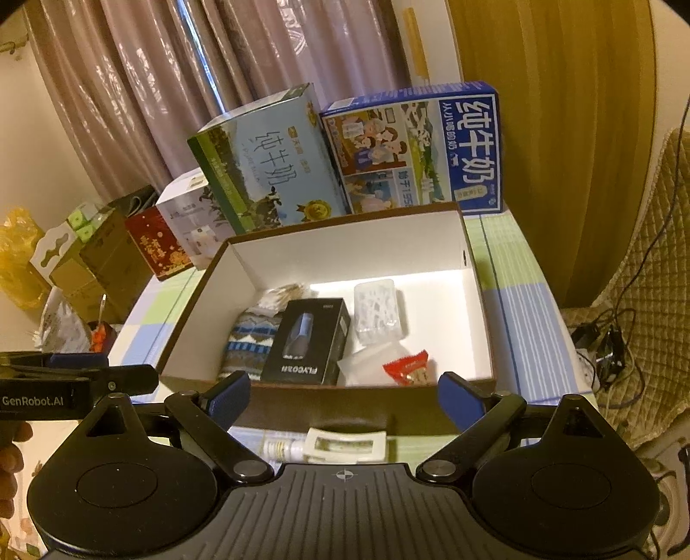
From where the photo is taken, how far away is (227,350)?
1.420ft

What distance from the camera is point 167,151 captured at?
131.5 cm

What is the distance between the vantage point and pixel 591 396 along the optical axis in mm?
273

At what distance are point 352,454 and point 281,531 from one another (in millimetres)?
281

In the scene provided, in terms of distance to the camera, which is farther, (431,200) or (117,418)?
(431,200)

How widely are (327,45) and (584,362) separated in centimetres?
138.6

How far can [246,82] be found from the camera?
1.123m

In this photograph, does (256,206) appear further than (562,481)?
Yes

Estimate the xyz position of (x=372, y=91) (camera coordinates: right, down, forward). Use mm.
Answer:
(121, -876, 1167)

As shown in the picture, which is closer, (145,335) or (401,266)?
(401,266)

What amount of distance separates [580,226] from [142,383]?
0.878 meters

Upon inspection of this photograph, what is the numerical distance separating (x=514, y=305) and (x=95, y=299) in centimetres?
139.2

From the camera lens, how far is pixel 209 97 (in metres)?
1.131

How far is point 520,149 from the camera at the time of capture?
522 millimetres

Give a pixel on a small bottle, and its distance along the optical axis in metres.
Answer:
(285, 448), 0.316 metres

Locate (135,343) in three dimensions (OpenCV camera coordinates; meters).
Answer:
(-0.416, 0.091, 0.543)

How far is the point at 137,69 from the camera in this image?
99.3cm

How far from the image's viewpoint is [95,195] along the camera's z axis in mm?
1478

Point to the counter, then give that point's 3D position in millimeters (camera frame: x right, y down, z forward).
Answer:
(513, 310), at (222, 16, 383)
